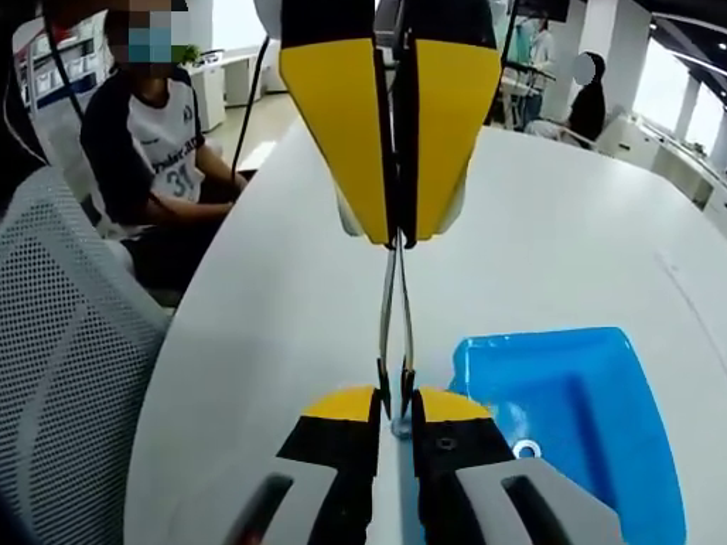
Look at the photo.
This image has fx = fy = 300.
sensor-to-single washer at <525, 448> distance: 138 mm.
sensor-to-point <614, 184> distance: 441 mm.
sensor-to-point <185, 58> distance: 2465 mm.
sensor-to-point <169, 174> distance: 613 mm.
sensor-to-point <429, 180> distance: 63 mm.
